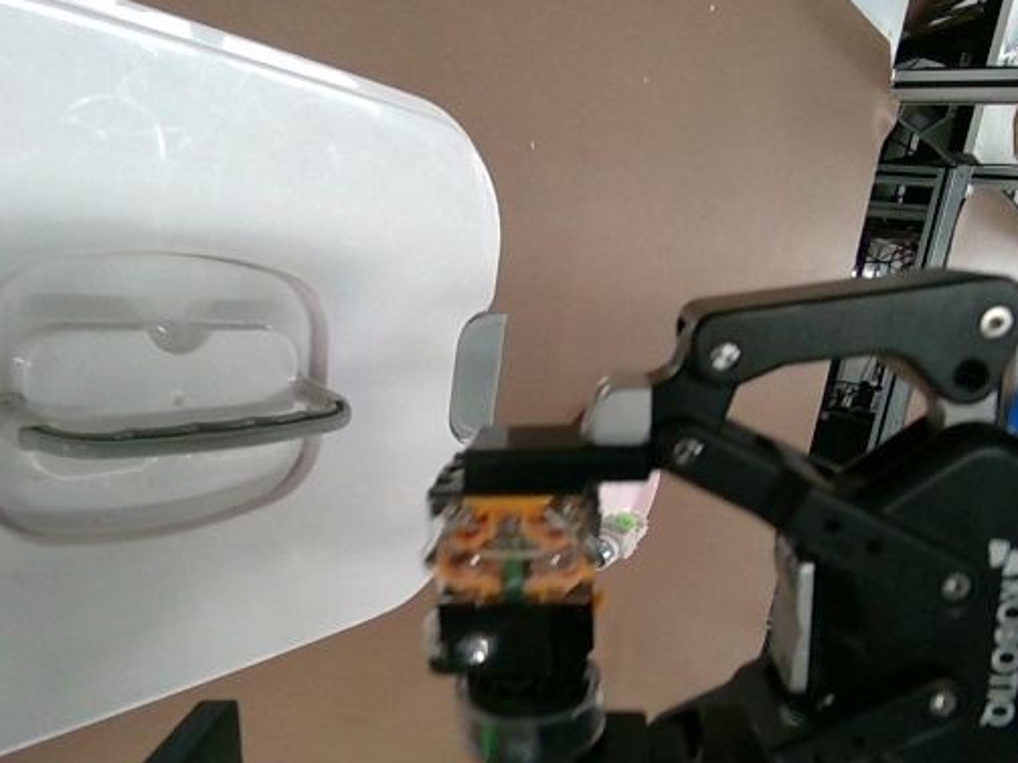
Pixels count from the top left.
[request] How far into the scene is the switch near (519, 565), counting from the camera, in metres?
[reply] approximately 0.168 metres
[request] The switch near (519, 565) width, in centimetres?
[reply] approximately 2.2 centimetres
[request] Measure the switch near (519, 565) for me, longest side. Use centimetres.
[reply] approximately 3.6 centimetres
